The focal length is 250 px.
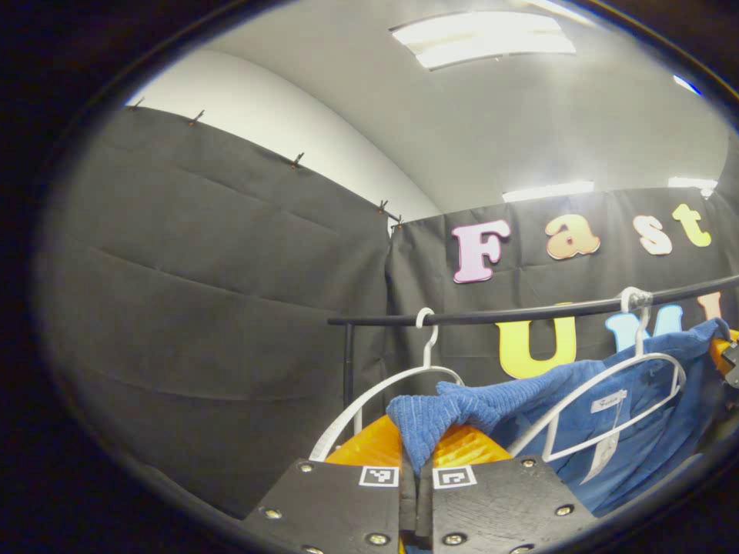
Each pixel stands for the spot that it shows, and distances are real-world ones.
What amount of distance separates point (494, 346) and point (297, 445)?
853mm

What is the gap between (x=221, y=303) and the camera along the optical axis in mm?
708

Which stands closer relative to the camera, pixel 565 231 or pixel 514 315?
pixel 514 315

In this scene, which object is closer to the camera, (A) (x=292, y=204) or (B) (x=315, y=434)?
(B) (x=315, y=434)

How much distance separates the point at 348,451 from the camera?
0.081 metres

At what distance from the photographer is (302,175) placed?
1.113 meters

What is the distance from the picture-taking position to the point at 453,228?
1180 millimetres

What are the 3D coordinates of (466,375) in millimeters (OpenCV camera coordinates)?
(348, 420, 798)

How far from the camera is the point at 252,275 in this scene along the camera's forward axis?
817mm

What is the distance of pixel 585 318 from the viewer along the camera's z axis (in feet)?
1.900

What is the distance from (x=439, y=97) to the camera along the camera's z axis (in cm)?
141.8

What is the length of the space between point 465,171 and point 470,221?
1.491 meters

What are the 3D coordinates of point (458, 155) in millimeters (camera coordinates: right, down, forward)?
(813, -1367, 2010)

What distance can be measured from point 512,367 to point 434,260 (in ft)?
2.194

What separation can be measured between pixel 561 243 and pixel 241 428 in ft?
4.757

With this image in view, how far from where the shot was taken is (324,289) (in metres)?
1.017

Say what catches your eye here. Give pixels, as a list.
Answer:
- blue shirt [610,415]

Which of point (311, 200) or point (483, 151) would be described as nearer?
point (311, 200)
